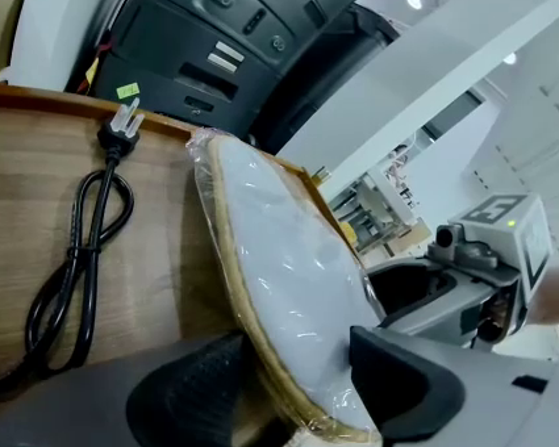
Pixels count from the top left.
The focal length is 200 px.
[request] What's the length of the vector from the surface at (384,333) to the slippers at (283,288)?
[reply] ~54 mm.
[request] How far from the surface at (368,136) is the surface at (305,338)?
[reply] ~655 mm.
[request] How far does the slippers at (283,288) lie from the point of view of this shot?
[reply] ~100 mm.
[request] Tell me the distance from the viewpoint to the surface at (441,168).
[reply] ~4054 mm.
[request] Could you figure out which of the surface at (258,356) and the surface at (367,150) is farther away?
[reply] The surface at (367,150).
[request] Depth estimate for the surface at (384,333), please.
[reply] ~70 mm.
